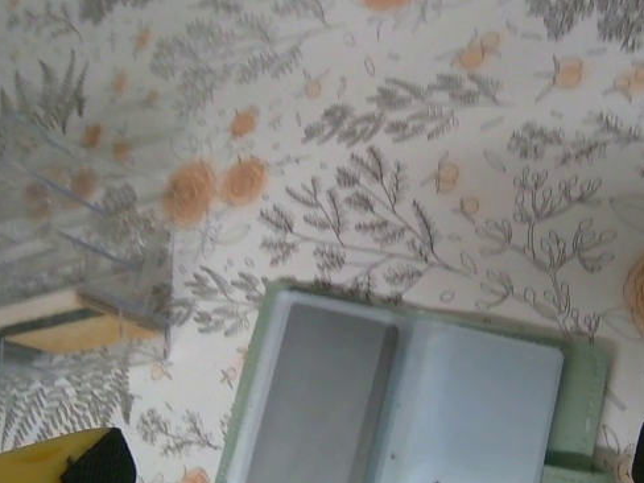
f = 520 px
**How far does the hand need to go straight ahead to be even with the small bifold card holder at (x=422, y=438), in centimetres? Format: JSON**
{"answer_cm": 8.4}

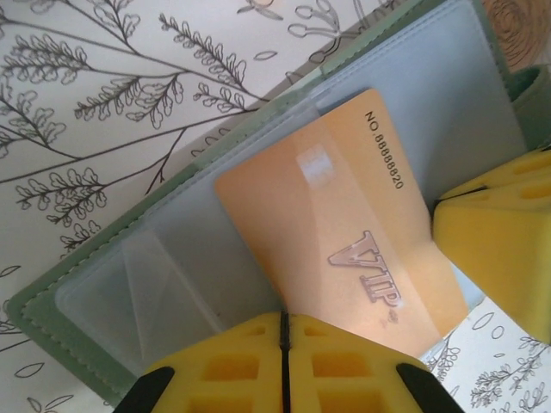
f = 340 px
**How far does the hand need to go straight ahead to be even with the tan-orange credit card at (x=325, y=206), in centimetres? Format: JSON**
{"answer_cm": 1.8}

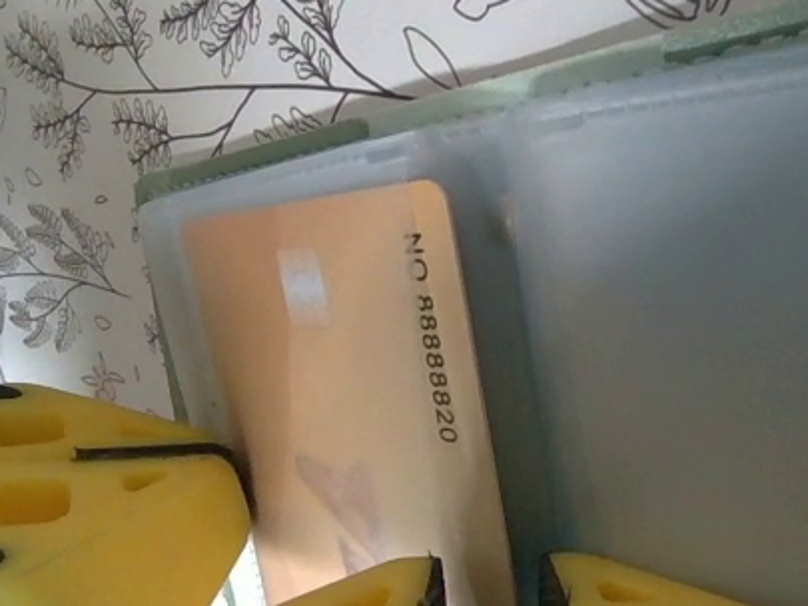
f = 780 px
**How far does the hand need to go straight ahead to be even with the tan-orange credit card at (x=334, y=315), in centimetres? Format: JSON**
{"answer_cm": 2.3}

